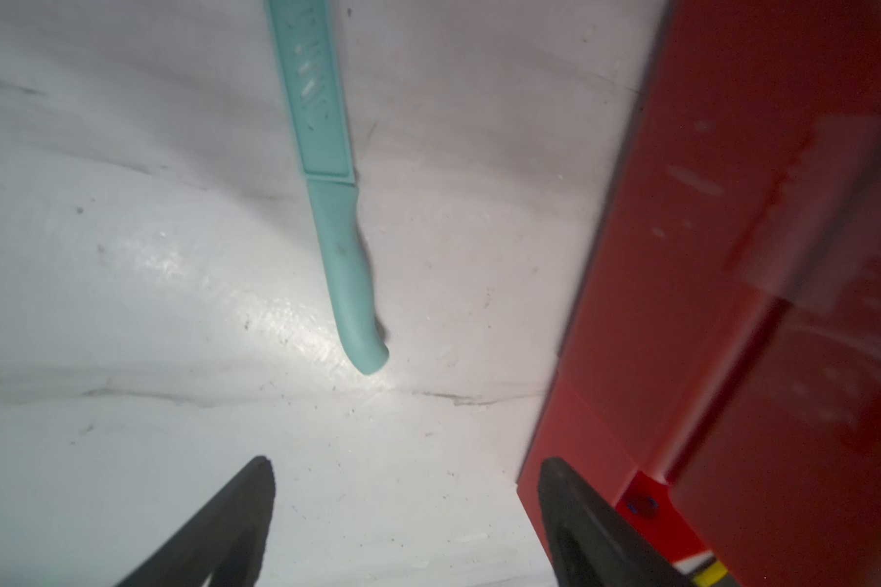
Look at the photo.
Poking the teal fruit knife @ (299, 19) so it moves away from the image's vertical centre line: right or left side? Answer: Right
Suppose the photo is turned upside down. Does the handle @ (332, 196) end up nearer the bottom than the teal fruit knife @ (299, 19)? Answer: No
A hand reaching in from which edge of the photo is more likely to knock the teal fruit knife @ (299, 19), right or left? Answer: Left
